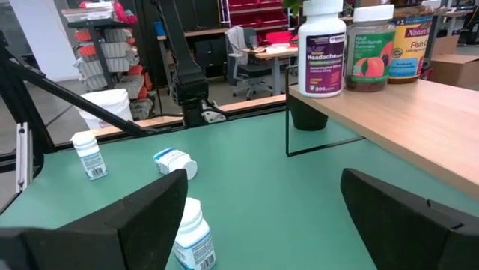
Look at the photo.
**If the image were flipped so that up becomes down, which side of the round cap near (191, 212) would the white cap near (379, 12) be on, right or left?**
Right.

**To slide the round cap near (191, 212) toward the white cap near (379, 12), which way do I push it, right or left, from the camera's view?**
Right.

